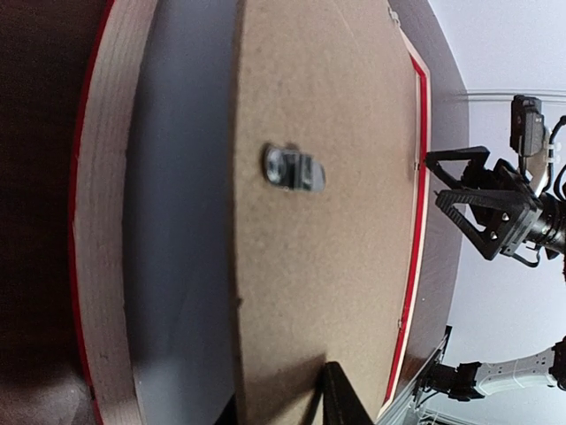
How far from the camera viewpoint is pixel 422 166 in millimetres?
317

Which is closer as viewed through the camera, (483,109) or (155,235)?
(155,235)

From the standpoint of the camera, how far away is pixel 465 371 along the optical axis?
0.53 metres

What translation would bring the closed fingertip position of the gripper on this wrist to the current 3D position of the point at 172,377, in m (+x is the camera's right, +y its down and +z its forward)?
(-0.057, 0.021, 0.027)

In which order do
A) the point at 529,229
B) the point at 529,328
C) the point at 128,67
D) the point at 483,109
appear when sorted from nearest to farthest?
the point at 128,67
the point at 529,229
the point at 529,328
the point at 483,109

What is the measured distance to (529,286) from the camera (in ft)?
2.05

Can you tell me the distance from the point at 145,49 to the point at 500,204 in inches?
10.36

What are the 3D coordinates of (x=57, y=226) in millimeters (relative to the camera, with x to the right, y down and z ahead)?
(-80, 2, 81)

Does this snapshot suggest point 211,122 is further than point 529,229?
No

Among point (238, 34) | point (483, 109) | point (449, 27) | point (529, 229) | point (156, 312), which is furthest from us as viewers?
point (483, 109)

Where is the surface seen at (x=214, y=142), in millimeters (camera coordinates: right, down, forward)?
(-34, -36, 128)

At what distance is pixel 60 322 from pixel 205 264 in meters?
0.07

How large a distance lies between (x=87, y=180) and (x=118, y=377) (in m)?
0.08

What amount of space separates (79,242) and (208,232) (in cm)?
5.8

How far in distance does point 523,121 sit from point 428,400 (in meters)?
0.89

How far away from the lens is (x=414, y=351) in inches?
18.12

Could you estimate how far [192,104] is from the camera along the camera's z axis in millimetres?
117

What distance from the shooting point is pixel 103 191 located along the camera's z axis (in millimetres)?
93

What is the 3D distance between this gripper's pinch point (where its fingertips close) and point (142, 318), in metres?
0.07

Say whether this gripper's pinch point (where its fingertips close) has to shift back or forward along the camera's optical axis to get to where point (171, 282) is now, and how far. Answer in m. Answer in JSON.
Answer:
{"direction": "forward", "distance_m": 0.025}

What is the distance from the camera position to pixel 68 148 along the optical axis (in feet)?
0.27

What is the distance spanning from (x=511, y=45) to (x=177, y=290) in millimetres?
789

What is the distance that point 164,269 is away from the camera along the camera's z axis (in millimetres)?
116

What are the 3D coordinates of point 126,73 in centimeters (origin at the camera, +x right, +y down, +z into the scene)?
(-6.3, -5.7, 9.2)

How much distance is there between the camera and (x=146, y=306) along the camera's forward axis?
0.11 metres

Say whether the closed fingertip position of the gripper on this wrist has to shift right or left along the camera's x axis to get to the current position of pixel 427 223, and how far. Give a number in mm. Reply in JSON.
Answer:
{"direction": "right", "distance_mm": 197}

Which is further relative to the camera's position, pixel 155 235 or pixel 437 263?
pixel 437 263
